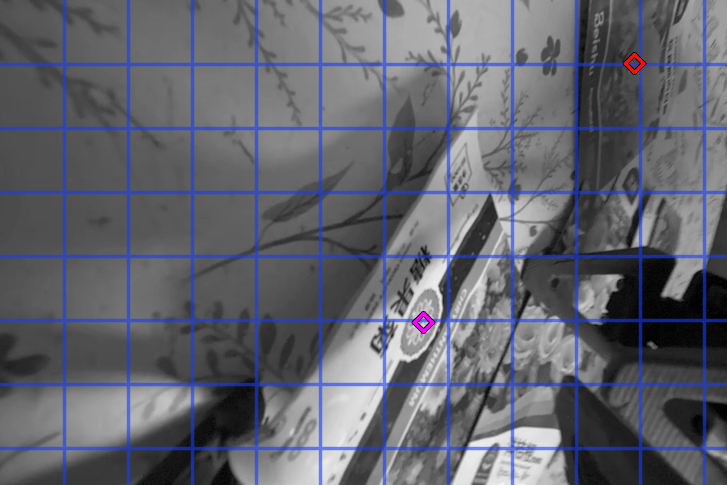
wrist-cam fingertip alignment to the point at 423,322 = 0.7 cm right and 0.2 cm up
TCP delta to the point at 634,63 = 14.5 cm right, 6.8 cm up and 16.3 cm forward
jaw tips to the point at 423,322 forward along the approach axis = 2.4 cm
